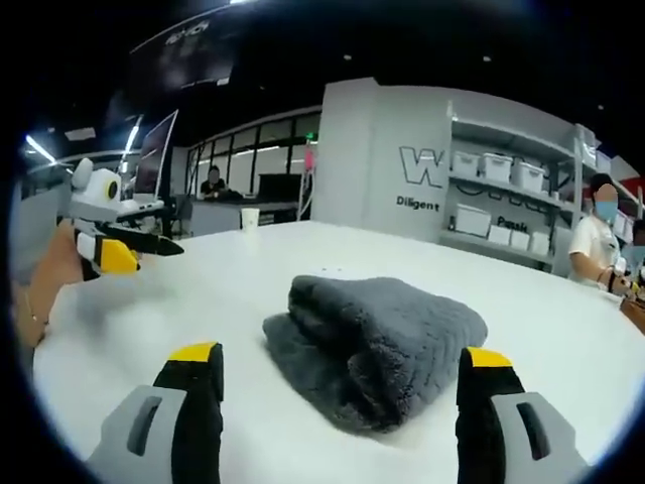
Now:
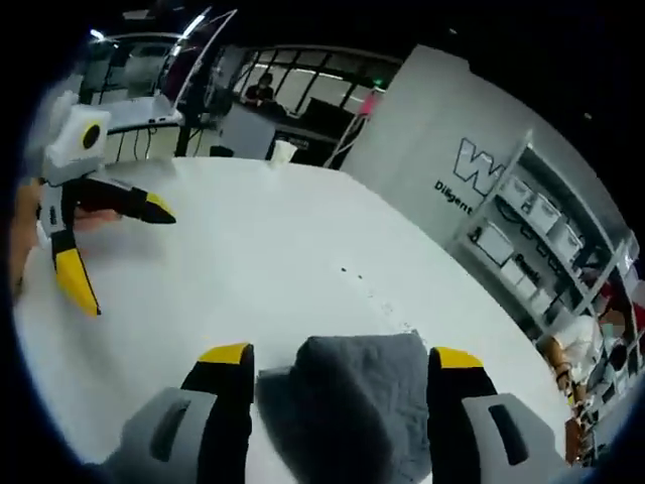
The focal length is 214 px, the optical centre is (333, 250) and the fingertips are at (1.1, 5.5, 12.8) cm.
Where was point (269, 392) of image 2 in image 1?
[274, 332]
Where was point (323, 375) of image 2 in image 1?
[319, 302]
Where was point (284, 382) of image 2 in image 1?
[286, 320]
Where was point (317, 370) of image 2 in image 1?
[312, 298]
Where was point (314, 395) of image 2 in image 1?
[317, 320]
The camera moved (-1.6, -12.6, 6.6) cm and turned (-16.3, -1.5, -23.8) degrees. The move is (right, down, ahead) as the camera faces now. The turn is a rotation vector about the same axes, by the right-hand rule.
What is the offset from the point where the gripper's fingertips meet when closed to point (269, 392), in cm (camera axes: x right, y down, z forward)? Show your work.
Match in image 1: (274, 332)
Lens distortion: too large to triangulate
Estimated depth ≈ 15.6 cm
Right of the camera ≈ -5.8 cm
Down from the camera ≈ 12.8 cm
Offset = (right, down, depth) − fingertips = (-5.8, 12.8, 15.6) − (1.1, 5.5, 12.8) = (-6.9, 7.3, 2.8) cm
Is that point where the fingertips would close? no
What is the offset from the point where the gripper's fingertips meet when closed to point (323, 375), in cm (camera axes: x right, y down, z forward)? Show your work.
Match in image 1: (319, 302)
Lens distortion: too large to triangulate
Estimated depth ≈ 14.6 cm
Right of the camera ≈ -0.8 cm
Down from the camera ≈ 9.7 cm
Offset = (right, down, depth) − fingertips = (-0.8, 9.7, 14.6) − (1.1, 5.5, 12.8) = (-1.9, 4.2, 1.8) cm
Is that point where the fingertips would close? no
